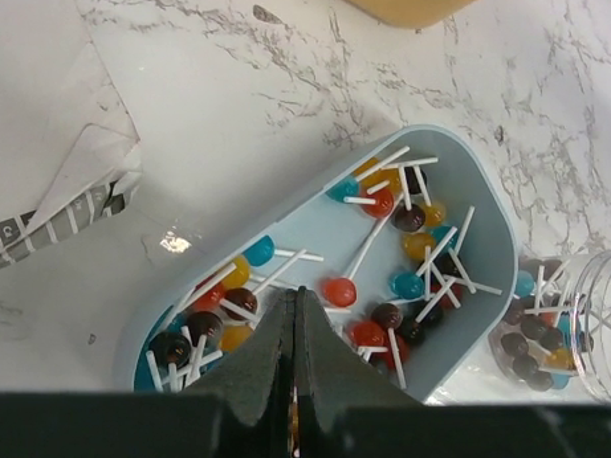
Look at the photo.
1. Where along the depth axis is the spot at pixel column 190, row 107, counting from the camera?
22.5 cm
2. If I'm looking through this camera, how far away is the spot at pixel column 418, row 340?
25.1 cm
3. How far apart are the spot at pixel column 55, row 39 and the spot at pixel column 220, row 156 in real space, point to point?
7.8 cm
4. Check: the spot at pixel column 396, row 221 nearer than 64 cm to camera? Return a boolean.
true
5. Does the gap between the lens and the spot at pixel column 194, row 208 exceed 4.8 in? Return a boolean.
true
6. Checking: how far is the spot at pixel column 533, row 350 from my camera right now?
29.7 cm
